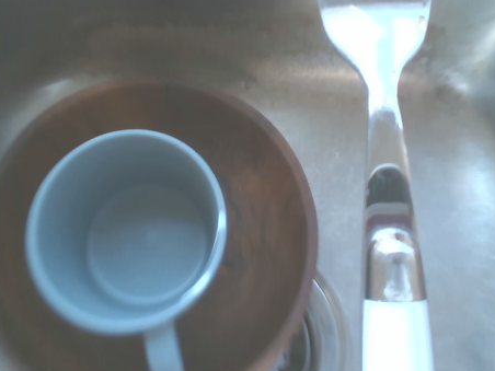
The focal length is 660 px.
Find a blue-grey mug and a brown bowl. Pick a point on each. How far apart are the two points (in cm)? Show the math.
Blue-grey mug: at (127, 219), depth ≈ 35.8 cm
Brown bowl: at (234, 334), depth ≈ 35.1 cm
Offset across the image ≈ 8.3 cm
Depth offset = 35.8 - 35.1 = 0.7 cm
Total distance = √(offset across the image² + depth offset²) = √(8.3² + 0.7²) = 8.3 cm
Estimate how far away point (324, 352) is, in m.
0.36
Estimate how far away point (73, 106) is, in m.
0.35
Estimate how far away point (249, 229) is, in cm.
36.7
